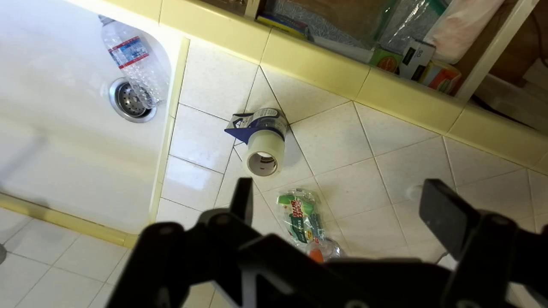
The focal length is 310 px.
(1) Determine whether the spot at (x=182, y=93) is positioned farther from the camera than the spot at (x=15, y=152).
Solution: Nope.
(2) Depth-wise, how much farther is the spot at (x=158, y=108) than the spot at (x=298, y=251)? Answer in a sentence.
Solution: That's about 25.8 in.
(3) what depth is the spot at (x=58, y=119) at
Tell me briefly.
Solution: Approximately 31.0 in.
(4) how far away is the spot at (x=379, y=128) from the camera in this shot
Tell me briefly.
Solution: Maybe 19.7 in.
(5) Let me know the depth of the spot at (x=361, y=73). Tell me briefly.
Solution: Around 18.0 in.
